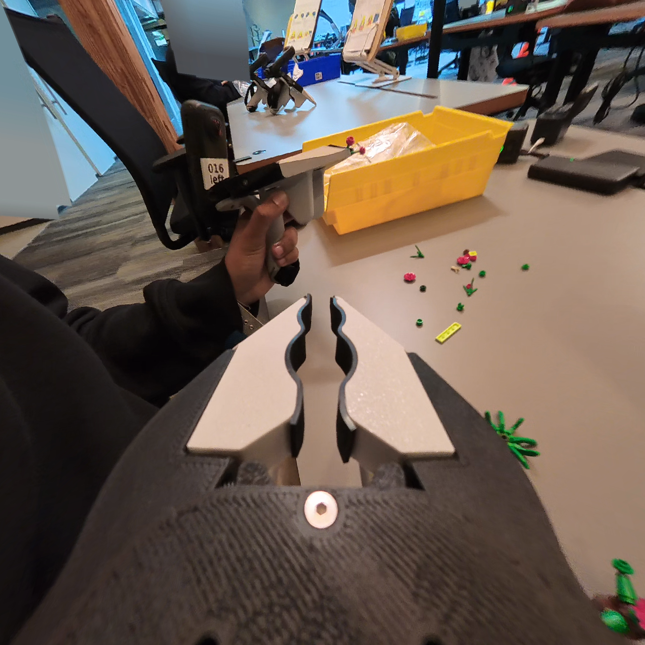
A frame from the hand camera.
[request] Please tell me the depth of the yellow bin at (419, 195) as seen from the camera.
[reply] 17.3 in
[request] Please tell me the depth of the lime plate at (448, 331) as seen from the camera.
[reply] 11.2 in
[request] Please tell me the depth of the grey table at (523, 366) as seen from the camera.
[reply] 9.8 in
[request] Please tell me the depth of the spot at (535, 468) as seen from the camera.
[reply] 7.7 in
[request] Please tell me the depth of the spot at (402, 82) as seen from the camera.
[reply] 41.0 in
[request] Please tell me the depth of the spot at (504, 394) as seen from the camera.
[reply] 9.2 in
